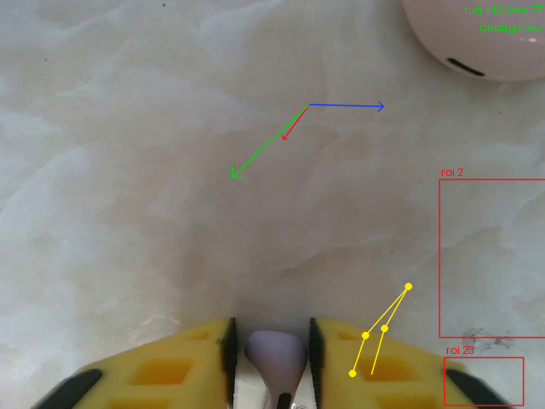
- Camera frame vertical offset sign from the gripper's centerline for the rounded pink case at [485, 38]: up
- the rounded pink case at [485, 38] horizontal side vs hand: right
